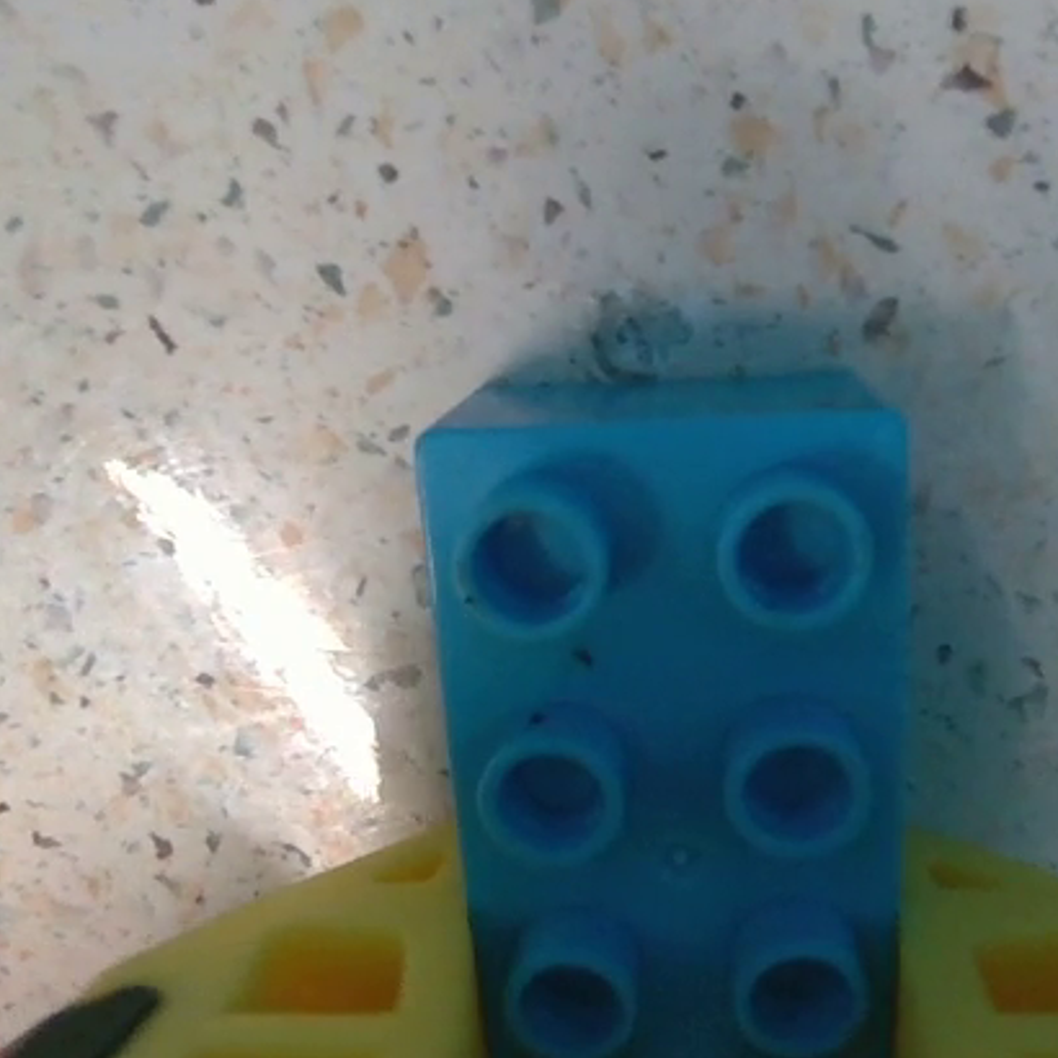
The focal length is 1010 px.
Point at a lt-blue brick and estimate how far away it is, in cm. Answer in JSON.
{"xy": [664, 664], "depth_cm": 6.5}
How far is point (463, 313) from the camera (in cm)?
8.1
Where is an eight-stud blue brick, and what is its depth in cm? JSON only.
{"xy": [669, 561], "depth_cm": 6.4}
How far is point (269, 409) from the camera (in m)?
0.08
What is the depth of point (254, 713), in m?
0.09
